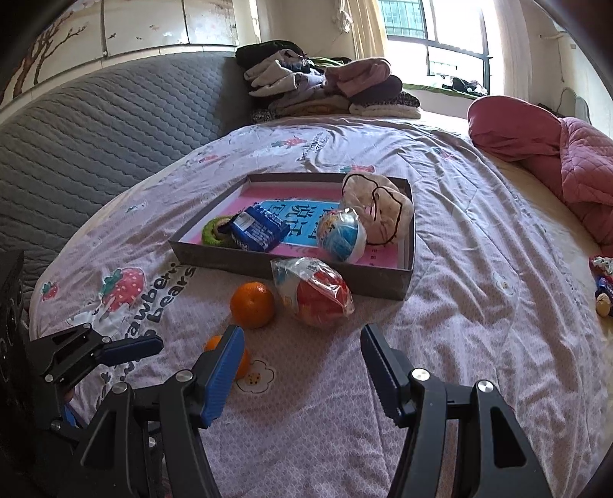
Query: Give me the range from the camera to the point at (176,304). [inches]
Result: It's roughly 9.3 in from the lens.
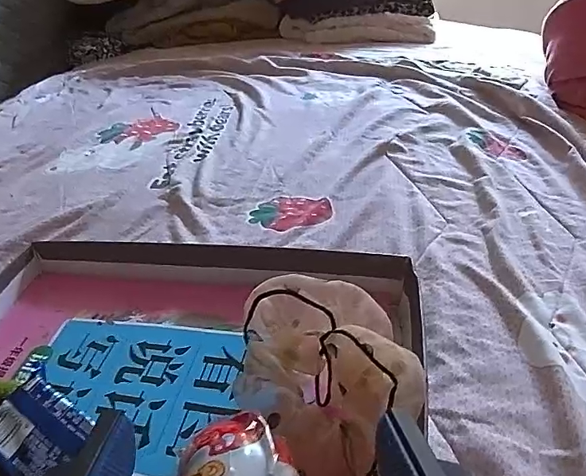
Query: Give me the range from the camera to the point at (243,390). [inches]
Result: It's roughly 8.8 in from the lens.
